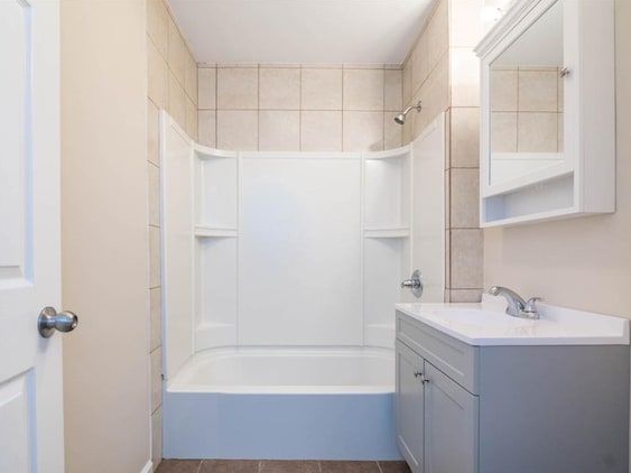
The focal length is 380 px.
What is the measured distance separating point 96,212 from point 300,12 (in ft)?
5.30

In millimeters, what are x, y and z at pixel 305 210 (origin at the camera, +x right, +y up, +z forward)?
(-76, 194, 2788)

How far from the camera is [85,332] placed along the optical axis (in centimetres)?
125

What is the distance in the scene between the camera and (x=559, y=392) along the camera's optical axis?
110 centimetres

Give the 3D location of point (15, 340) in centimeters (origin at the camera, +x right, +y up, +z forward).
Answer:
(-58, -20, 72)

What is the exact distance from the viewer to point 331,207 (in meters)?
2.79

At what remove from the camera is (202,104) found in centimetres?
277

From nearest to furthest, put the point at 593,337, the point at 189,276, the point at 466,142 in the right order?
the point at 593,337
the point at 466,142
the point at 189,276

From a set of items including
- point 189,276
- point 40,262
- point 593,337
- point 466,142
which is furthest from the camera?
point 189,276

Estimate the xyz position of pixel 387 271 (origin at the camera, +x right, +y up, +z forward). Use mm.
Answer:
(524, -259, 2801)

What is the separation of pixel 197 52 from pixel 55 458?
98.4 inches

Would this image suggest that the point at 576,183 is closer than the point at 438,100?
Yes

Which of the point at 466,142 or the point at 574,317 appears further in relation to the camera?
the point at 466,142

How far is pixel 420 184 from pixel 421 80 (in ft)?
2.11

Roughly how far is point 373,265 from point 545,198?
1.48 metres

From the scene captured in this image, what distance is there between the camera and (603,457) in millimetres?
1085

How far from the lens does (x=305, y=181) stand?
2783 millimetres

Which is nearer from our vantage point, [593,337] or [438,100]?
[593,337]

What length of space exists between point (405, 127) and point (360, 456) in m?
2.13

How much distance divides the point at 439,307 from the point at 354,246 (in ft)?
3.62

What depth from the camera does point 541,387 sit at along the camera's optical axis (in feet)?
3.60

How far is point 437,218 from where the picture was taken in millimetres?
2025

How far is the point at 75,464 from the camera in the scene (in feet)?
3.89
